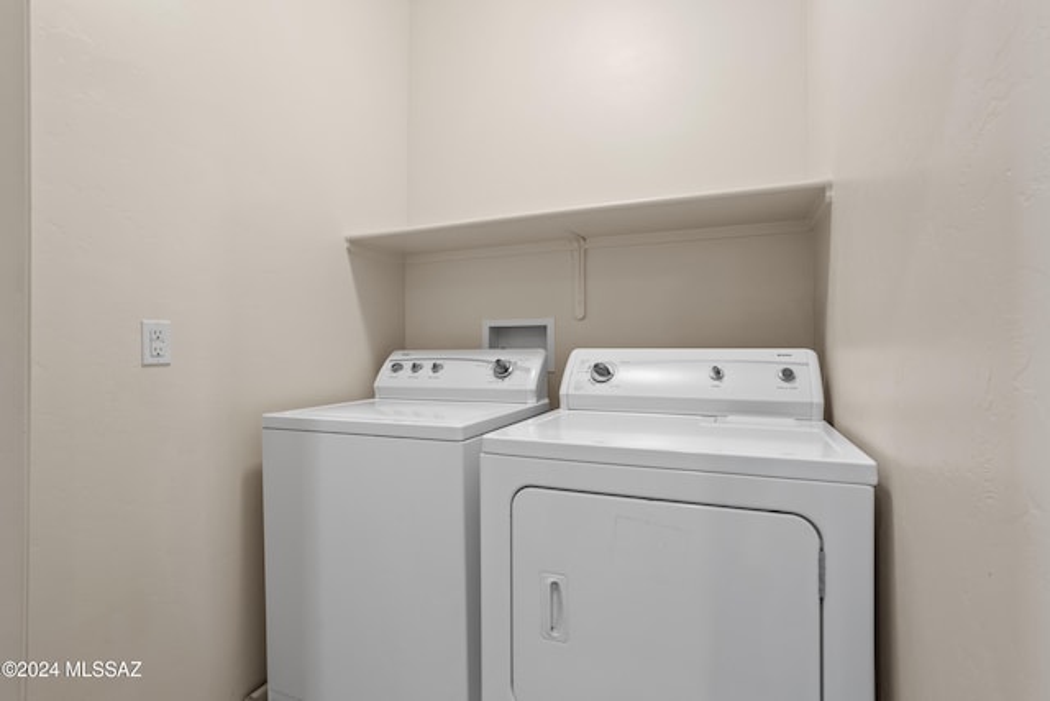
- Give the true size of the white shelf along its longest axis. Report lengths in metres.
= 1.45
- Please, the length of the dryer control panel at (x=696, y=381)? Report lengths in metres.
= 0.71
